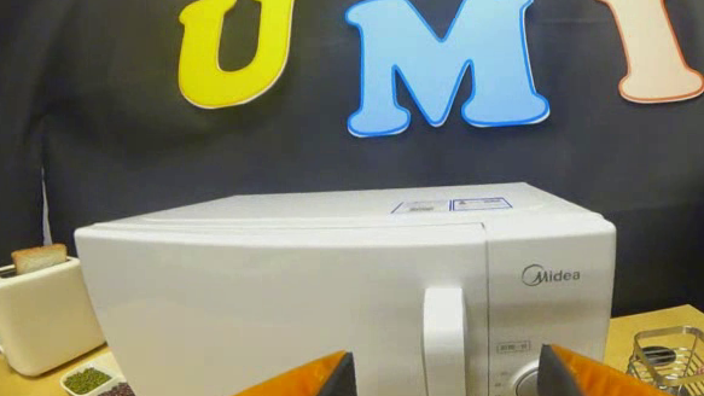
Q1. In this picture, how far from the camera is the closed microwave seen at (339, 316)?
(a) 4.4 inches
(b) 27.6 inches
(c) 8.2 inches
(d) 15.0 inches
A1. c

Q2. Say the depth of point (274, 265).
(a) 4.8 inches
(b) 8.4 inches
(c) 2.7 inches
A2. b

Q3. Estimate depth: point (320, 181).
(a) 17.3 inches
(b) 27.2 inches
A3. b

